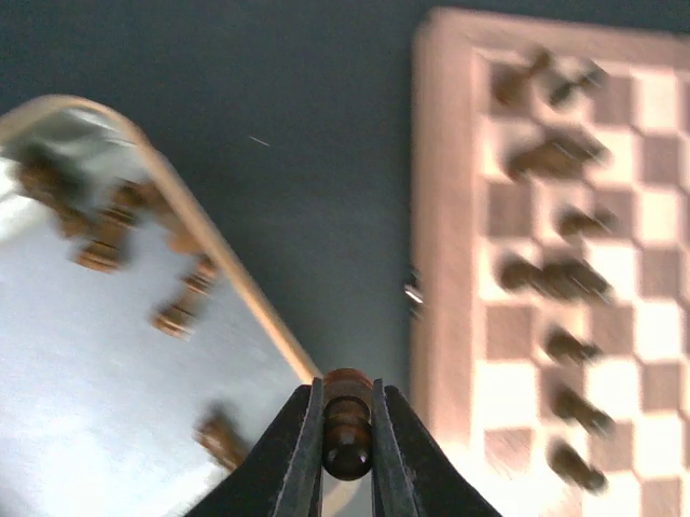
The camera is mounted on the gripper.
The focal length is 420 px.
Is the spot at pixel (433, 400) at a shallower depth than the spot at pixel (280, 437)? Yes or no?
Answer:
No.
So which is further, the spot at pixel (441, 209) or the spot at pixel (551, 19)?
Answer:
spot at pixel (551, 19)
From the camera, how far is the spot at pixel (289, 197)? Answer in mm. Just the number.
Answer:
216
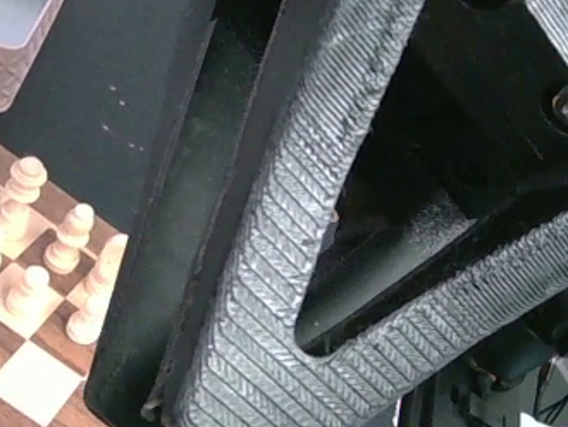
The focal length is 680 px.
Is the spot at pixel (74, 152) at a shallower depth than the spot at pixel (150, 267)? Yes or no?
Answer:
No.
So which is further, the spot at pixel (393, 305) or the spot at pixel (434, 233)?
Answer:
spot at pixel (434, 233)
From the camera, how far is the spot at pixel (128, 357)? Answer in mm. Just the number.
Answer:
90
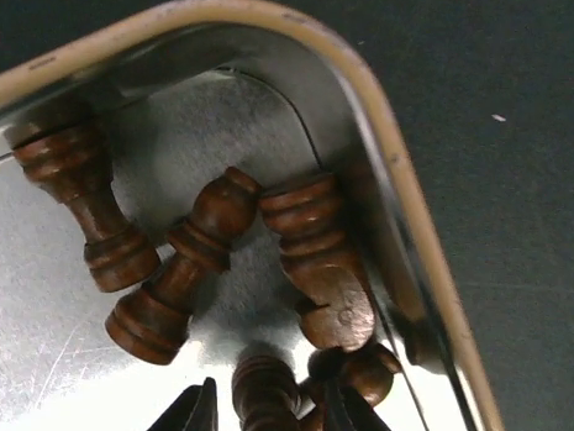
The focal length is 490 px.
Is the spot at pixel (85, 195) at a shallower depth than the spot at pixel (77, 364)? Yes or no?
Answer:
Yes.
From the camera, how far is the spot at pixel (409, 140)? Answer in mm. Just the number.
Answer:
117
